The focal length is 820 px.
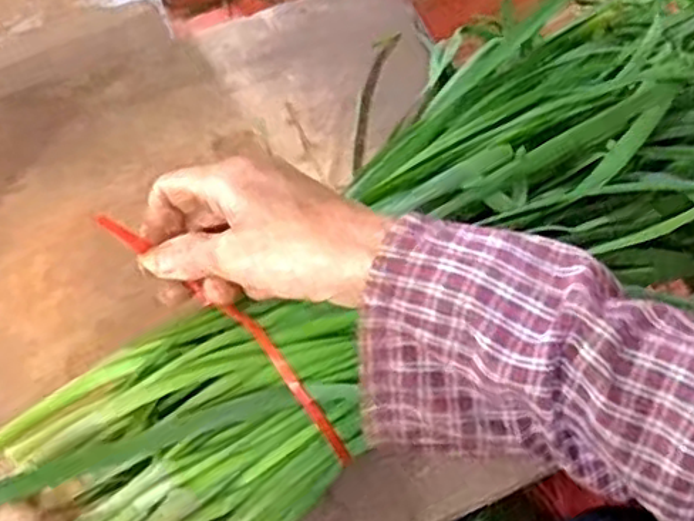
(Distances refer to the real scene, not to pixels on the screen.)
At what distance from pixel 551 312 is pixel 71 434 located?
0.652 feet

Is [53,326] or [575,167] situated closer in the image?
[575,167]

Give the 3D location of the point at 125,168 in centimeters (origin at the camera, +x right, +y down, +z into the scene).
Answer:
(-14.9, -6.3, 59.5)

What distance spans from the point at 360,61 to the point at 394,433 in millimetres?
332

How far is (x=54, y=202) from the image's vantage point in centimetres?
58.7

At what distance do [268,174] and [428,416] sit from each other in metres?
0.13

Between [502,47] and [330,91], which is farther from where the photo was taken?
[330,91]

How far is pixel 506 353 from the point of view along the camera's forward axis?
0.32 metres

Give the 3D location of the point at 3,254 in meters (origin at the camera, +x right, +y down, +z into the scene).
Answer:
(-0.218, -0.004, 0.571)

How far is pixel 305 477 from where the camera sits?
0.38 metres

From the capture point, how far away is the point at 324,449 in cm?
38.3

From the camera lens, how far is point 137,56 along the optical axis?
0.66m

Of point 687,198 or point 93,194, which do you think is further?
point 93,194

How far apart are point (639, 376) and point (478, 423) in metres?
0.08

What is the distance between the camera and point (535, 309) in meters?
0.33

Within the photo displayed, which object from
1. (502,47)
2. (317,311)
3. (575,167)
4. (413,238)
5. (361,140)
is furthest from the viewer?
(361,140)

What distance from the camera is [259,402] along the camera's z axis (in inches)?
14.59

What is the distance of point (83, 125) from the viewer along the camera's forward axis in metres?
0.62

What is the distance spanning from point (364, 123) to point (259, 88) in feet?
0.29

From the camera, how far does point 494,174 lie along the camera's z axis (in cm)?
41.3

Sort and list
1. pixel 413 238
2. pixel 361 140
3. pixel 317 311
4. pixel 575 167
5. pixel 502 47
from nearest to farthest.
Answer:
pixel 413 238 < pixel 317 311 < pixel 575 167 < pixel 502 47 < pixel 361 140

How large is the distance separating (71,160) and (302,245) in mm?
313

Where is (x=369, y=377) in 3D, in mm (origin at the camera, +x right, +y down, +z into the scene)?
(10, 50, 353)
